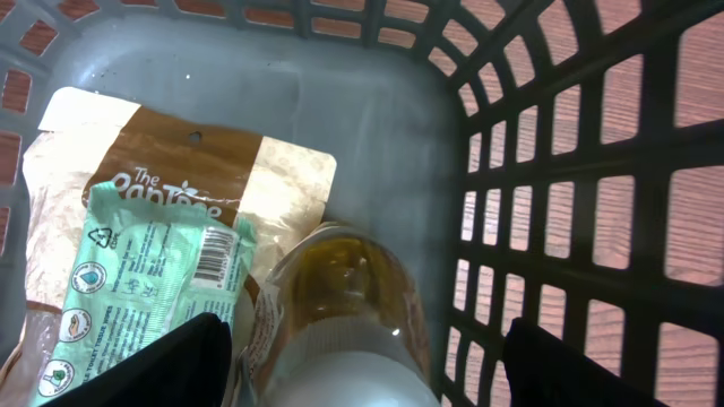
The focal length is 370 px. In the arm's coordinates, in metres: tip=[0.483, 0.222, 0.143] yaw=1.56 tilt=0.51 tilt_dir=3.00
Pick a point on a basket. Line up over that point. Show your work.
Basket: at (511, 117)
Where the gripper would land: (359, 334)
Error right in the image ≈ 0.071 m
Error up in the image ≈ 0.076 m
Image right, in the arm's axes = (cos(yaw), sin(yaw)) = (cos(1.56), sin(1.56)) = (0.011, 1.000)
Image up, in the arm's axes = (-sin(yaw), cos(yaw)) = (-1.000, 0.011)
Move = error right × image right + error up × image up = 0.071 × (0.011, 1.000) + 0.076 × (-1.000, 0.011) = (-0.075, 0.072) m
Goal = tip + move = (0.483, 0.222) + (-0.075, 0.072) = (0.408, 0.294) m
Length of the move = √((-0.075)² + 0.072²) = 0.104 m
Lined up to begin with (within 0.02 m)? 0.104 ≥ 0.02, so no
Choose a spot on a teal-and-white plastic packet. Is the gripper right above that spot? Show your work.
Teal-and-white plastic packet: at (162, 266)
Where the gripper would land: (359, 334)
Error right in the image ≈ -0.084 m
Error up in the image ≈ 0.008 m
Image right, in the arm's axes = (cos(yaw), sin(yaw)) = (cos(1.56), sin(1.56)) = (0.011, 1.000)
Image up, in the arm's axes = (-sin(yaw), cos(yaw)) = (-1.000, 0.011)
Move = error right × image right + error up × image up = -0.084 × (0.011, 1.000) + 0.008 × (-1.000, 0.011) = (-0.009, -0.084) m
Goal = tip + move = (0.483, 0.222) + (-0.009, -0.084) = (0.474, 0.138) m
Length of the move = √((-0.009)² + (-0.084)²) = 0.084 m
Lined up (within 0.02 m)? 0.084 ≥ 0.02, so no
